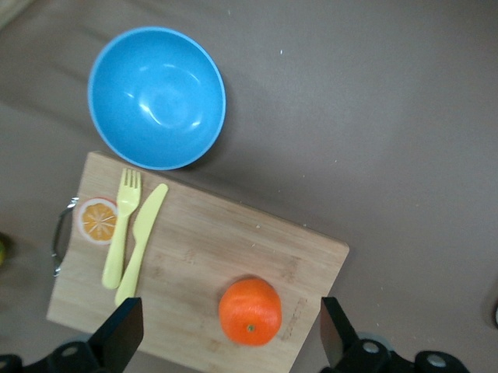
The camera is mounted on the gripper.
the yellow knife approach depth from the gripper tips (inches) = 8
gripper approach offset of the blue bowl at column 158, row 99 (inches) = 7
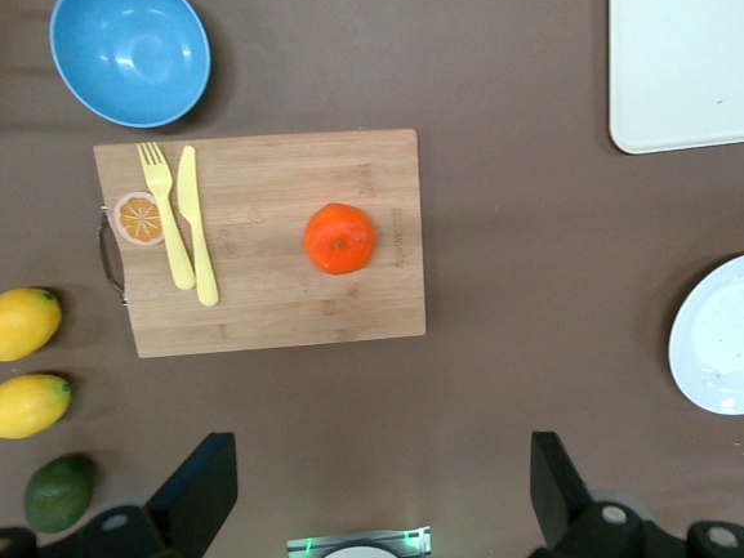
the cutting board at column 264, row 183 approach depth from the gripper tips (inches) = 15
gripper approach offset of the yellow knife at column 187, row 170 (inches) = 14
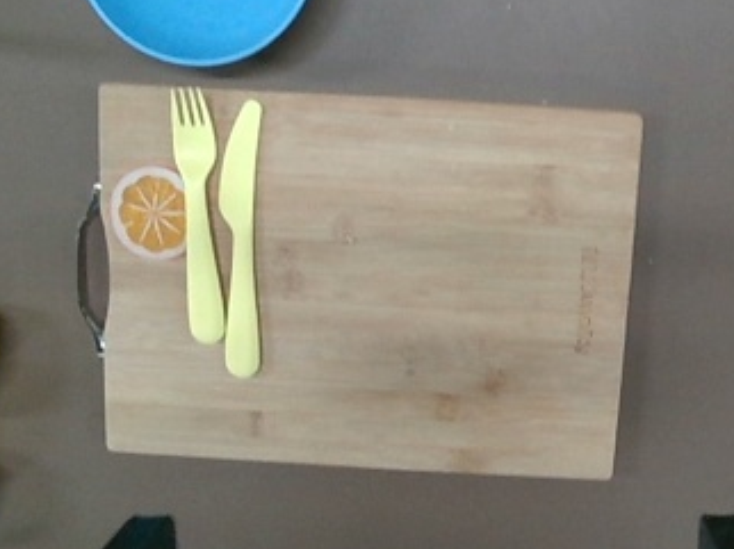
the yellow knife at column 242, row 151 approach depth from the gripper tips (inches) = 15
gripper approach offset of the cutting board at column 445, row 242 (inches) = 15
